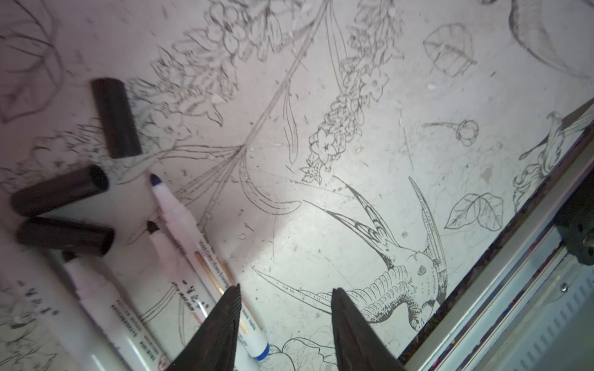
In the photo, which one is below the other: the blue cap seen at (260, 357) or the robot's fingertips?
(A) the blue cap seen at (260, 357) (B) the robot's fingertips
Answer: A
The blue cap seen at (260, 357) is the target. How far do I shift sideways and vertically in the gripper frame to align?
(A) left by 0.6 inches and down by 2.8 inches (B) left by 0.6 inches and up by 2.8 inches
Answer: A
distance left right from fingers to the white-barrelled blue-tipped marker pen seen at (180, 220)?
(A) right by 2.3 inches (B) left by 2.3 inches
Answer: B
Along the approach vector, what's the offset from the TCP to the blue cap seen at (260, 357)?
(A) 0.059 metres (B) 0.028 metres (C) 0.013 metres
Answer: C
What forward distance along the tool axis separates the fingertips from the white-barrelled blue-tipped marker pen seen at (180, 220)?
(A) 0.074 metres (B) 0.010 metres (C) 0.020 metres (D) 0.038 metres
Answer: D
